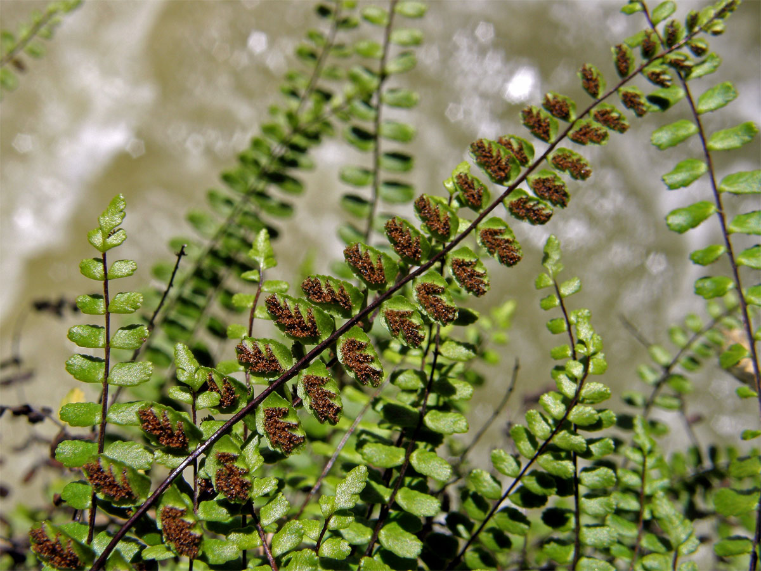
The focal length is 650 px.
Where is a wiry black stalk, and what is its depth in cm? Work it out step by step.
Position in the image: (103, 396)
Opposite edges: (90, 542), (103, 252)
Span in pixels = sqrt((103 - 90)**2 + (542 - 252)**2) = 290 px
Physical span ~ 3.7 cm
Distance = focal length * physical span / span in pixels = 650 * 3.7 / 290 = 8.3 cm
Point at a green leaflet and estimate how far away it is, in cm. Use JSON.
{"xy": [732, 137], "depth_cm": 10.2}
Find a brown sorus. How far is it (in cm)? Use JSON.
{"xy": [292, 318], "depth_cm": 8.2}
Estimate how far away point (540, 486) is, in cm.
9.5
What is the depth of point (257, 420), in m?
0.081
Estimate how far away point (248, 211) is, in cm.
13.7
